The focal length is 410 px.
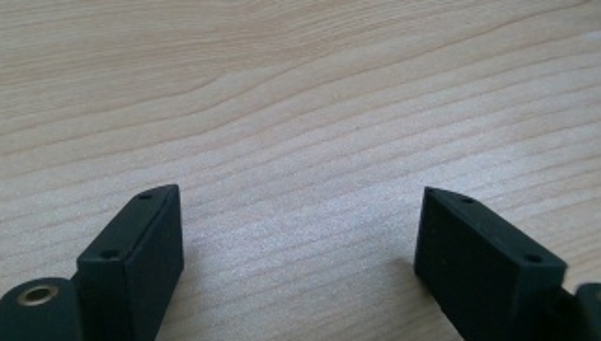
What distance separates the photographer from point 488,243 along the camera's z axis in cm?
7.3

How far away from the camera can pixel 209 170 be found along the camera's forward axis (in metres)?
0.124

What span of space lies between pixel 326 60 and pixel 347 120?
0.028 meters

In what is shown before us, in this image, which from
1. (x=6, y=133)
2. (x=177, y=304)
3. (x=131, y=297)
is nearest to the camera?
(x=131, y=297)

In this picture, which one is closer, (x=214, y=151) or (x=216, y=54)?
(x=214, y=151)

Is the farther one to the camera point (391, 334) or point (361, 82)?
point (361, 82)

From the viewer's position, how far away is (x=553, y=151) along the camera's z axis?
13.9cm

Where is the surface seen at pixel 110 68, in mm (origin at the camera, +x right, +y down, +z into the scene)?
(-69, -37, 142)

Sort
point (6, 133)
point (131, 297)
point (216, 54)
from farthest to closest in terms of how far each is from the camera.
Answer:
point (216, 54)
point (6, 133)
point (131, 297)

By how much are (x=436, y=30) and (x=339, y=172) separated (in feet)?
0.260

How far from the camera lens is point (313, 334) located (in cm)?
10.1

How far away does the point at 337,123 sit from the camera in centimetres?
13.8

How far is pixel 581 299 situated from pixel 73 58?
160 millimetres

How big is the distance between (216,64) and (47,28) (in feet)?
0.227

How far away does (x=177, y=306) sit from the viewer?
0.101 metres

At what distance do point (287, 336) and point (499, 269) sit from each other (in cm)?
5.4

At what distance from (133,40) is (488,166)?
0.133 m

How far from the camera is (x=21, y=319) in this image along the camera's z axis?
5.3 cm

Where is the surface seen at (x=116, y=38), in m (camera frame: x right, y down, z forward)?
(-0.070, -0.050, 0.150)

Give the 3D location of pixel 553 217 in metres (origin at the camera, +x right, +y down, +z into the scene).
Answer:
(0.075, 0.014, 0.126)

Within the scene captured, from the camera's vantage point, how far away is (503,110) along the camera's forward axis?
0.484ft

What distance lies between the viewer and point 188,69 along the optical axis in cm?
14.5

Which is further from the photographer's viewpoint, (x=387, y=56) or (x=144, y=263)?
(x=387, y=56)
